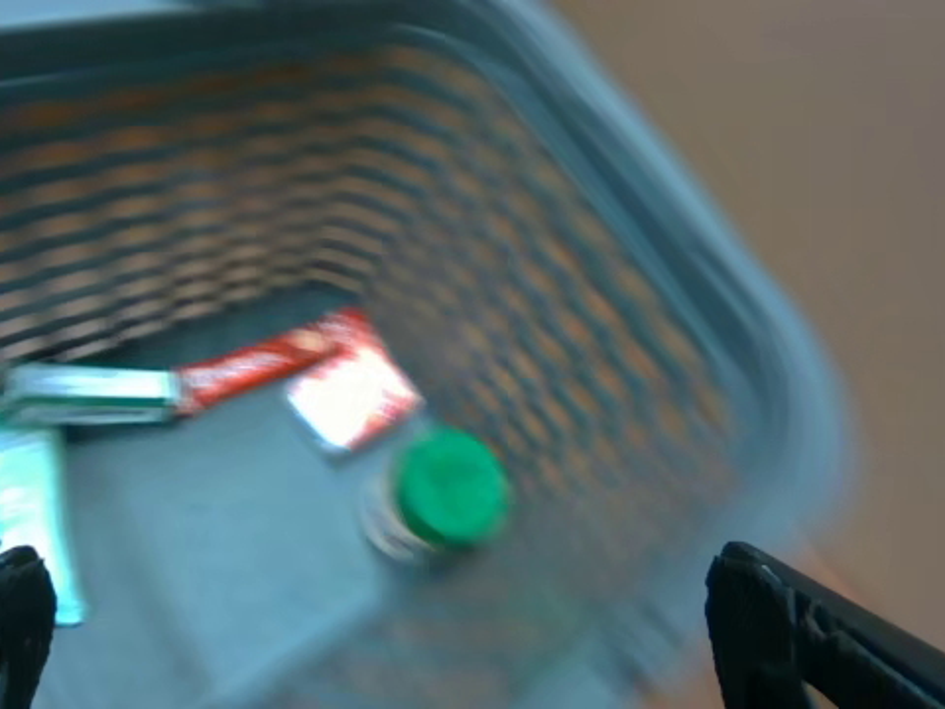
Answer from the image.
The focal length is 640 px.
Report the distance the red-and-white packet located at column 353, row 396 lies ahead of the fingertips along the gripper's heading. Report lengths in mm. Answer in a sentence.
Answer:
Counting only the direction the gripper points, the red-and-white packet located at column 353, row 396 is ahead of the jaw tips by 331 mm.
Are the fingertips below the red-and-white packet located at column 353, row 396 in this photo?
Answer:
Yes.
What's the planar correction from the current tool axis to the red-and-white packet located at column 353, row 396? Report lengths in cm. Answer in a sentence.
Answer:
The in-plane displacement from the gripper axis to the red-and-white packet located at column 353, row 396 amounts to 2 cm left and 16 cm down.
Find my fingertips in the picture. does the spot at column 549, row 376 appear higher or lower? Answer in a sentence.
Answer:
The spot at column 549, row 376 is higher in the picture.
